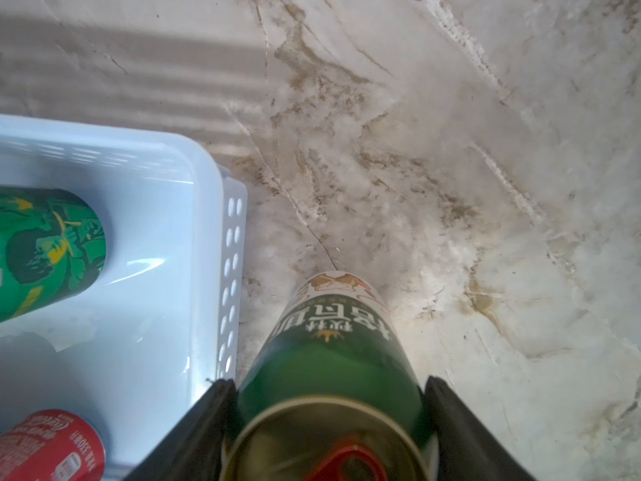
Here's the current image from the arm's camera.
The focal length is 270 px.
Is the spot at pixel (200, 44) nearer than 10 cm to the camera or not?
No.

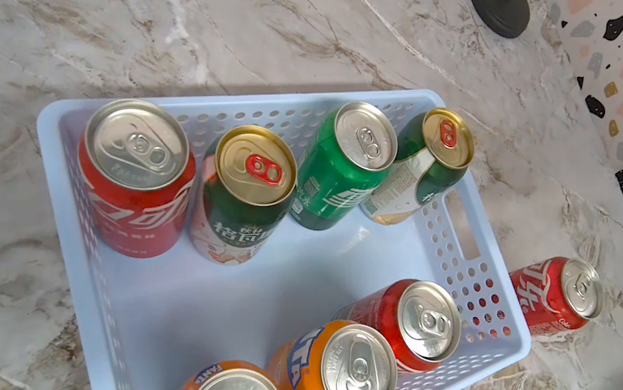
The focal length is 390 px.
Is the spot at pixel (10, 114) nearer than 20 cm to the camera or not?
No.

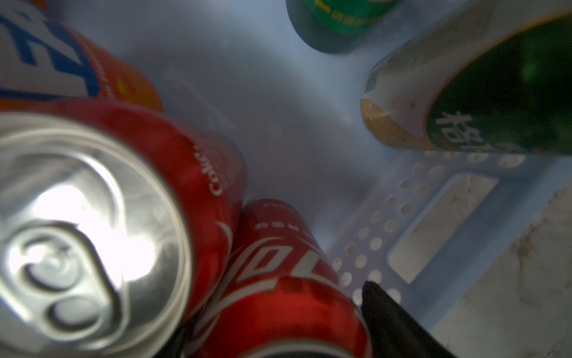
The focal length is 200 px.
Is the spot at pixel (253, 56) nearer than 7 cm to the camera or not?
No.

